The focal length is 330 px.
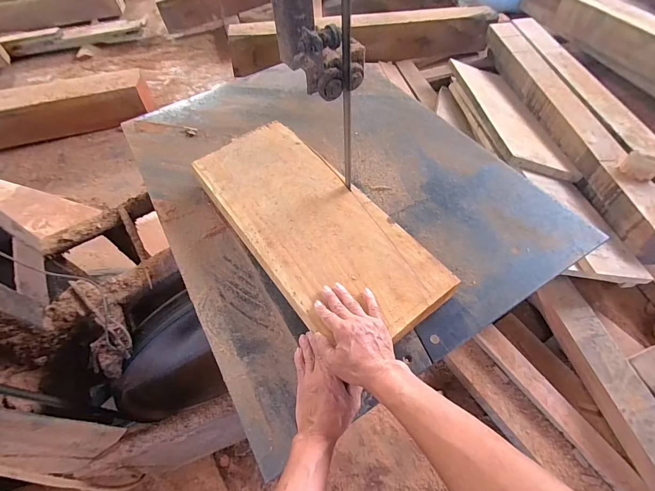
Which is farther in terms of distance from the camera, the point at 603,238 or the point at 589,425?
the point at 589,425

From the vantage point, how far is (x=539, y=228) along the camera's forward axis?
667mm

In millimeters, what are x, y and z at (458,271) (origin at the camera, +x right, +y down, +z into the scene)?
(250, 50, 627)

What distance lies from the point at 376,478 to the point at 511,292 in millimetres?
903

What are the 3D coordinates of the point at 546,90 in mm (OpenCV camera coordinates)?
(1107, -785, 1671)

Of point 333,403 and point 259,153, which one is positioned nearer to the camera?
point 333,403

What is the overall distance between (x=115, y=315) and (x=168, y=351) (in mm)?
145

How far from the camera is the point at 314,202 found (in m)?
0.668

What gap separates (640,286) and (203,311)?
1774 millimetres

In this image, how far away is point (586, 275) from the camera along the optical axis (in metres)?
1.155

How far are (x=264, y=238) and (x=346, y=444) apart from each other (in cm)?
92.8

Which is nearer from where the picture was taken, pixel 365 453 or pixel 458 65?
pixel 365 453

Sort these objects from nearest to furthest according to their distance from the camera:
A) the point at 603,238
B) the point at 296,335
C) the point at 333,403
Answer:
the point at 333,403 → the point at 296,335 → the point at 603,238

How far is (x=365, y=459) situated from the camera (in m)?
1.156

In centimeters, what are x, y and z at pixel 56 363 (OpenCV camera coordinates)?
(-57.9, 25.2, 70.5)

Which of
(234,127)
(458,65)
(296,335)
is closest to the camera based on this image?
(296,335)

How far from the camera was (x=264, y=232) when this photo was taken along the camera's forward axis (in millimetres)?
637

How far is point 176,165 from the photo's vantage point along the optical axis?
2.774ft

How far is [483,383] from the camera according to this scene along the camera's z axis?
3.898 ft

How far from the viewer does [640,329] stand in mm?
1358

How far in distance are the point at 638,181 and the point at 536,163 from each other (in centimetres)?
35.9

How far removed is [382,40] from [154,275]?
211.3 centimetres

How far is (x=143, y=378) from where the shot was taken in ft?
2.552
